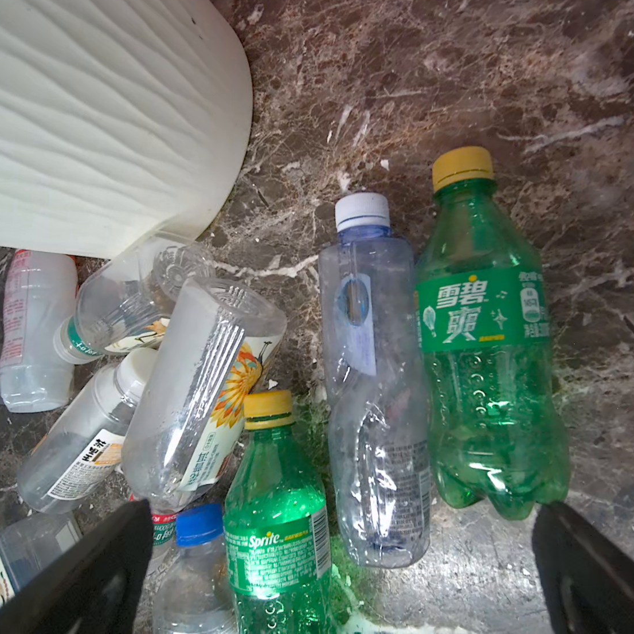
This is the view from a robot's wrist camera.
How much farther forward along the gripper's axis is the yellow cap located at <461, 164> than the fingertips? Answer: About 13.9 cm.
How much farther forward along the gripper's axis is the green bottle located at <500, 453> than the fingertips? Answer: About 5.8 cm.
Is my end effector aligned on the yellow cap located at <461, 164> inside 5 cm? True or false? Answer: False.
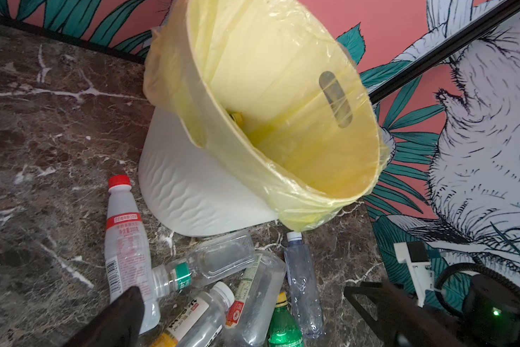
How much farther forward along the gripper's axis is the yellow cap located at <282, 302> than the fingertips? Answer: About 21.4 cm.
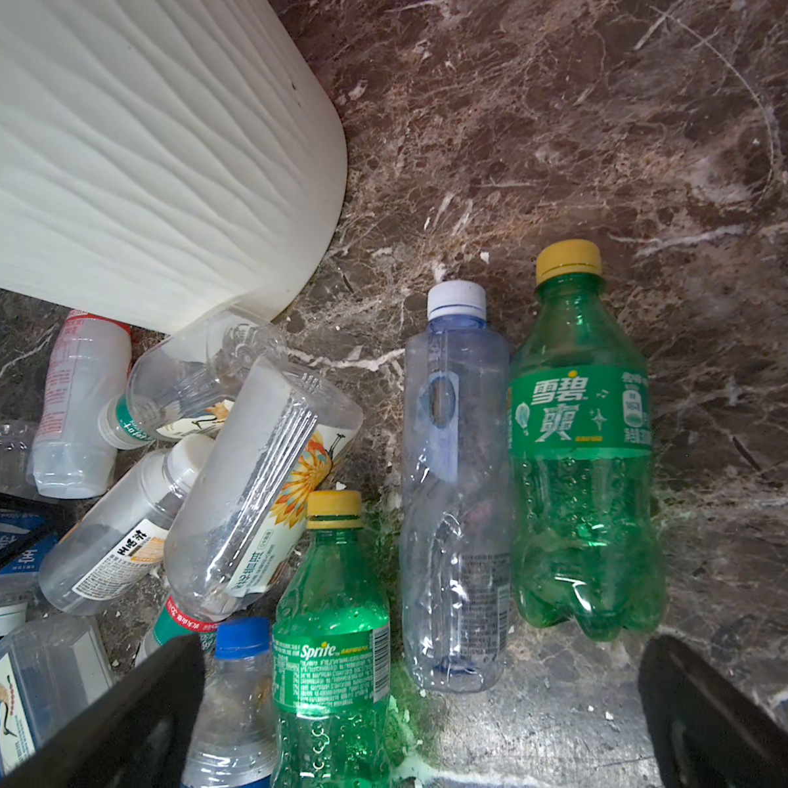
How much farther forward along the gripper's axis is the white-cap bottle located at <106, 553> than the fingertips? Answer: About 15.6 cm.
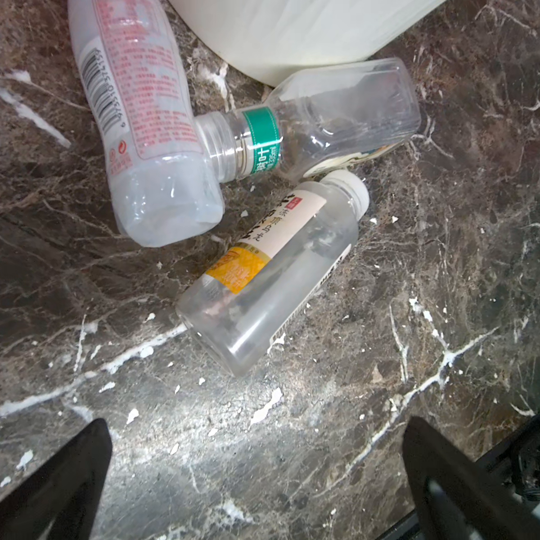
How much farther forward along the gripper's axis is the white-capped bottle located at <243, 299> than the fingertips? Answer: About 7.4 cm.
